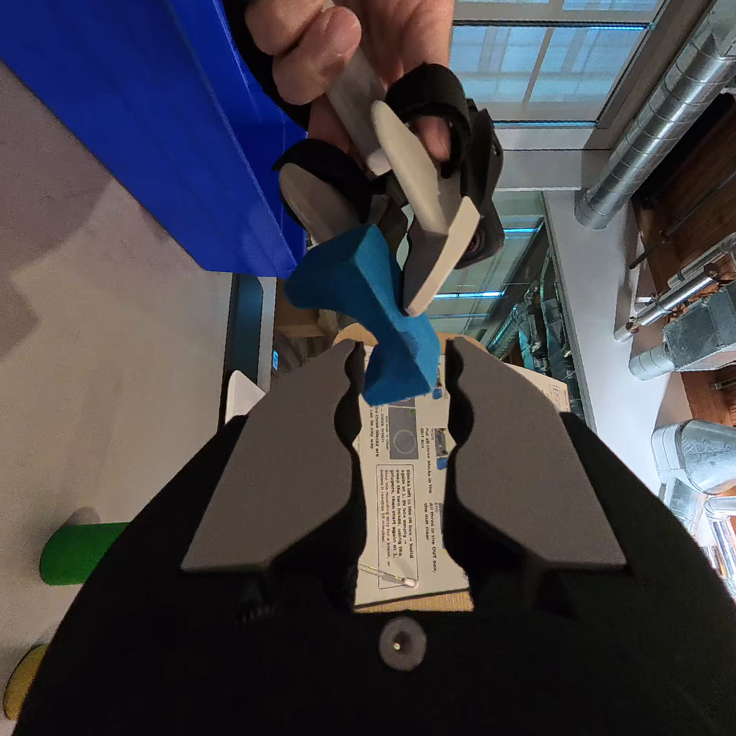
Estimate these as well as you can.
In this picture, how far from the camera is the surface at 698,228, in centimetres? 288.2 centimetres
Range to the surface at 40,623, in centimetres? 22.9 centimetres
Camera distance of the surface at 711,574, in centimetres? 5.6 centimetres
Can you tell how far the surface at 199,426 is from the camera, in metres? 0.414 metres
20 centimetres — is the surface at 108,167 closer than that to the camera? no
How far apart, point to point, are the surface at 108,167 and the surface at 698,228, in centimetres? 394.1 centimetres
